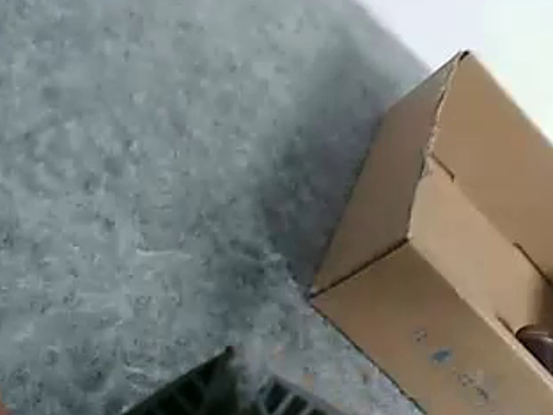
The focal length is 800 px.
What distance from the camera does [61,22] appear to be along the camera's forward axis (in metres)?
0.281

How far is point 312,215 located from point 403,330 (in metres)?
0.065

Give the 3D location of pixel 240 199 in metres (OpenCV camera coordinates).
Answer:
(-0.013, -0.003, 0.297)

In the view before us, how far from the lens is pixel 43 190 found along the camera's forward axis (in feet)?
0.779

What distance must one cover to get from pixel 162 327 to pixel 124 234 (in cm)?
3.2

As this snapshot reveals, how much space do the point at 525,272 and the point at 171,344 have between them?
0.246m

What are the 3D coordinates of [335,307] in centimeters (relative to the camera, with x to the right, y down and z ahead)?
(2.2, 3.6, 28.9)

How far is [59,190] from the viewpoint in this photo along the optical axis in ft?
0.792

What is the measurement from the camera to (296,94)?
363 mm

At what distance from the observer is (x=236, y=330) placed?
0.855ft

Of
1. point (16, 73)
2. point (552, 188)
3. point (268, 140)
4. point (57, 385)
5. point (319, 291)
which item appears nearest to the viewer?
point (57, 385)

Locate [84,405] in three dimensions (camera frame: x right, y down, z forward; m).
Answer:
(-0.051, 0.052, 0.209)

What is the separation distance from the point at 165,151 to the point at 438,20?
237 millimetres

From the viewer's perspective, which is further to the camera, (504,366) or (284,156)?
(284,156)

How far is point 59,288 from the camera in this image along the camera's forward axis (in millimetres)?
223

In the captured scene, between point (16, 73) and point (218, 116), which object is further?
point (218, 116)

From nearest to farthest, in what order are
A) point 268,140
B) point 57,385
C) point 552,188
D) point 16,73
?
point 57,385
point 16,73
point 268,140
point 552,188

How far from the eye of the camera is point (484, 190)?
0.413m

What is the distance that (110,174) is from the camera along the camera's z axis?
0.259 metres

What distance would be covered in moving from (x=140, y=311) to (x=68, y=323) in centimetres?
2.5

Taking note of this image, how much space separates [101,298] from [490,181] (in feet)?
0.797

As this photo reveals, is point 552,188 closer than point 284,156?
No

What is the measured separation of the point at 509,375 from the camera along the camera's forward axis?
0.917 ft
